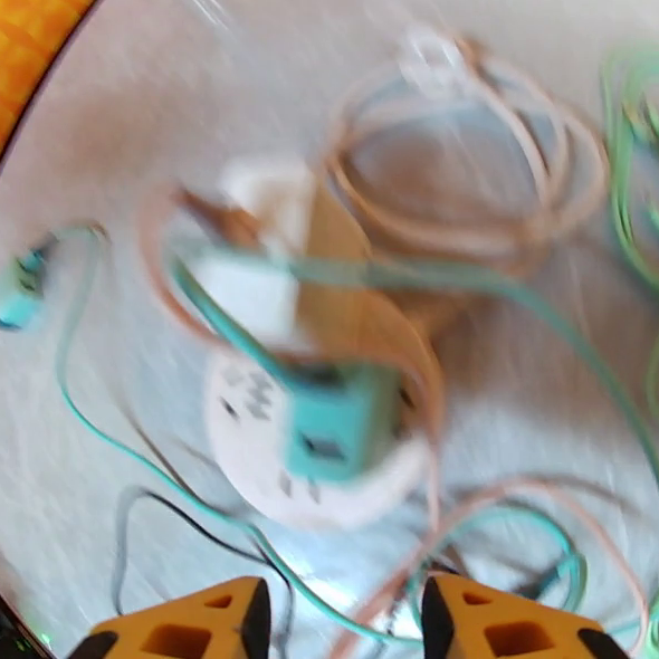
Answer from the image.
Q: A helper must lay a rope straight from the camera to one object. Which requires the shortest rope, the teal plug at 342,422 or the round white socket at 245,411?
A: the teal plug
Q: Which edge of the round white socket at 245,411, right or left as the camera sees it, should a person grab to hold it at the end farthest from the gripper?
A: left
